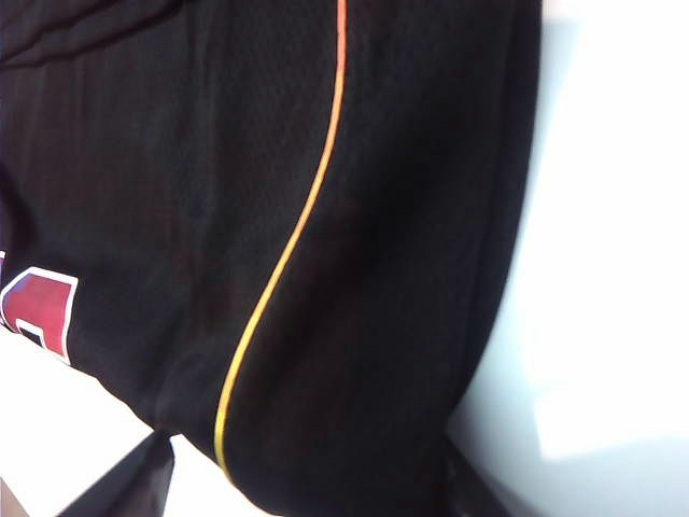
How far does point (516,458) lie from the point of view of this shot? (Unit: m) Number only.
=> 0.098
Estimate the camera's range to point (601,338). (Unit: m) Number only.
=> 0.087
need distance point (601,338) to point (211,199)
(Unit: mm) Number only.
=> 106
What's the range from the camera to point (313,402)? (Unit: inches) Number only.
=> 4.3
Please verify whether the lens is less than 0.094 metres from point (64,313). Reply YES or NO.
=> NO
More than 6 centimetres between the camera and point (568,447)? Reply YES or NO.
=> YES
